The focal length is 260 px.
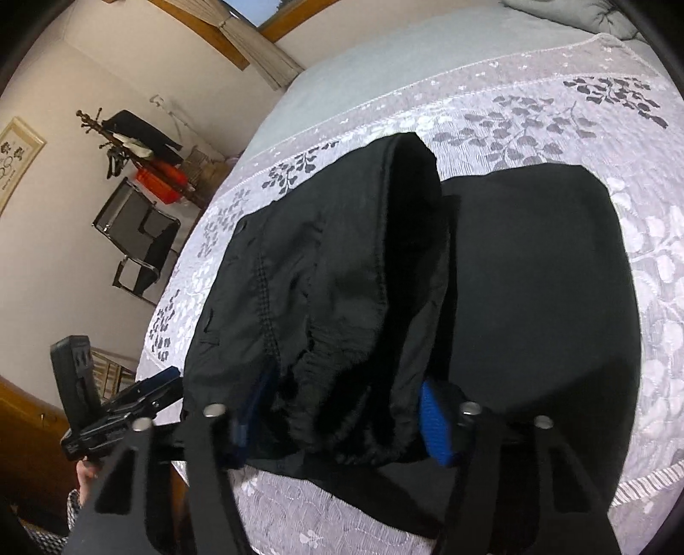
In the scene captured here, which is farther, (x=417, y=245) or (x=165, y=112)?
(x=165, y=112)

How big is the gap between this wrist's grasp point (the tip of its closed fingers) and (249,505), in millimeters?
211

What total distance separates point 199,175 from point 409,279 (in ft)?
8.105

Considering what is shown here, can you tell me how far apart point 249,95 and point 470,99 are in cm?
225.2

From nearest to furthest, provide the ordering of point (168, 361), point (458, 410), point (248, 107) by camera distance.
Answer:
point (458, 410) → point (168, 361) → point (248, 107)

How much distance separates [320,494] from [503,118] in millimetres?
436

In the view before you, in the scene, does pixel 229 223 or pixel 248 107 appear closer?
pixel 229 223

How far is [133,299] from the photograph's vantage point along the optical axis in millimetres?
1636

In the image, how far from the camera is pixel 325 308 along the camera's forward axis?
0.116 meters

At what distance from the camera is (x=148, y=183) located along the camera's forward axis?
1.573 metres

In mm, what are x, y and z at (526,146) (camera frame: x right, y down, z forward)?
(187, -147, 186)

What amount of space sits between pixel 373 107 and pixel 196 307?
1.725ft

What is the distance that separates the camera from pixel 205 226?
2.128ft

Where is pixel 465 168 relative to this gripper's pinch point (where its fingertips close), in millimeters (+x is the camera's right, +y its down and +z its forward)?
(123, -161, 94)

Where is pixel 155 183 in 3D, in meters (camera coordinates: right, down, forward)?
(-1.512, -0.881, 1.605)

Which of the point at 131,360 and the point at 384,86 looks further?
the point at 131,360

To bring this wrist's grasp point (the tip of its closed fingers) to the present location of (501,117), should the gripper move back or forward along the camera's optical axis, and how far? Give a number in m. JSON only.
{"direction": "forward", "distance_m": 0.096}

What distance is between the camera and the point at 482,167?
0.210m

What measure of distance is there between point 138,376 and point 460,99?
0.928m

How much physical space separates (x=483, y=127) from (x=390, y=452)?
337mm

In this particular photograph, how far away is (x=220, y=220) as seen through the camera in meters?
0.588

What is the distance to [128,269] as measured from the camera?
1.510 metres

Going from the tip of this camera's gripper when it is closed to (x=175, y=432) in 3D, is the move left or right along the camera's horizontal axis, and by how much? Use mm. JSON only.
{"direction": "left", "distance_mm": 50}

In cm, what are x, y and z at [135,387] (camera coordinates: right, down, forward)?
(-24.3, 11.3, 22.4)

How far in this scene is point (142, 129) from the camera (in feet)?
4.036

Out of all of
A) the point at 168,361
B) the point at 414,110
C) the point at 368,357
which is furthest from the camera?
the point at 168,361

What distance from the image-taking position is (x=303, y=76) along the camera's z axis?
1041 millimetres
